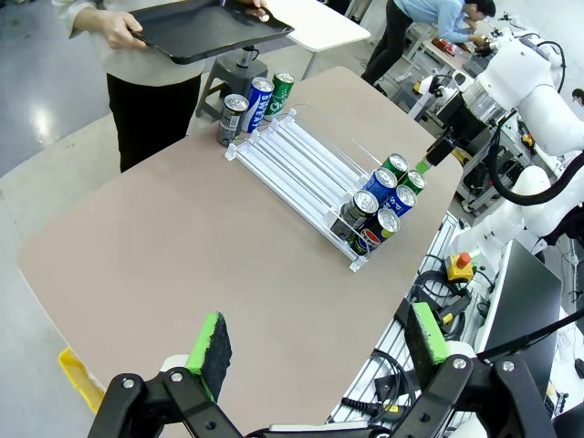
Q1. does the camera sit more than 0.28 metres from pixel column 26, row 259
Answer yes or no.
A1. yes

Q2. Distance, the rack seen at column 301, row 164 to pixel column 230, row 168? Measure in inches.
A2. roughly 6.8 inches

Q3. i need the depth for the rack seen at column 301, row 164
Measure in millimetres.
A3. roughly 770 millimetres

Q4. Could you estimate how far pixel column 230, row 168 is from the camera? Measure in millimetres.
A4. roughly 698 millimetres

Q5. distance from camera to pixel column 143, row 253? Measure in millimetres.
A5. roughly 540 millimetres

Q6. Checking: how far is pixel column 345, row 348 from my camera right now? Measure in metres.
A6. roughly 0.581 metres

